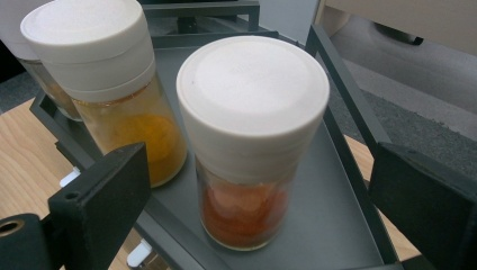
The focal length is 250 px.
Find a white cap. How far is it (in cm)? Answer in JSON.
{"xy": [253, 86], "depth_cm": 9.1}
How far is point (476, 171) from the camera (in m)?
1.103
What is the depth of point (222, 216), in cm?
14.0
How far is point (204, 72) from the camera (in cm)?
9.6
